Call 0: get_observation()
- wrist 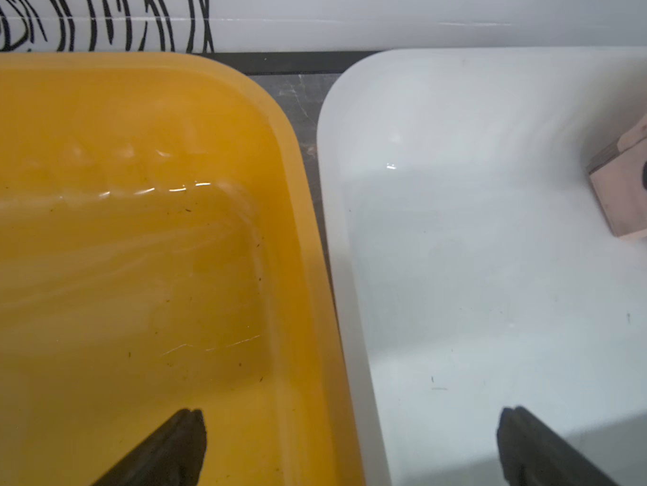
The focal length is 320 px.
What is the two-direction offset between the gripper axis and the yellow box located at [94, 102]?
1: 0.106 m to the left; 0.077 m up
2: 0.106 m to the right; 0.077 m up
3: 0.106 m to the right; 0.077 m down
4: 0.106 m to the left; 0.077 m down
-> 1
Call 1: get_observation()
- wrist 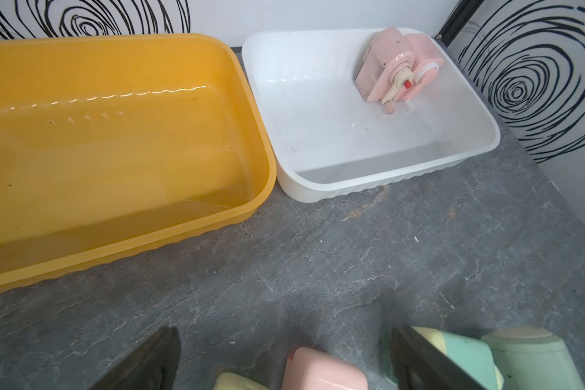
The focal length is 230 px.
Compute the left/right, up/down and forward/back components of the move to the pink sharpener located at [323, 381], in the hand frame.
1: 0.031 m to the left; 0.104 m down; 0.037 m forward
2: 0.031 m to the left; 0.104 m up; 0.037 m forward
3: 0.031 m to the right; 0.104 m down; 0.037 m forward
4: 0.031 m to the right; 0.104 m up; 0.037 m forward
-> 3
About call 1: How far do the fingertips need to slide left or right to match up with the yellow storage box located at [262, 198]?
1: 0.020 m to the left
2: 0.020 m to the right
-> 1
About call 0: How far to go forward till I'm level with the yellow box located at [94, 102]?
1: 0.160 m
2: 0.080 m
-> 2
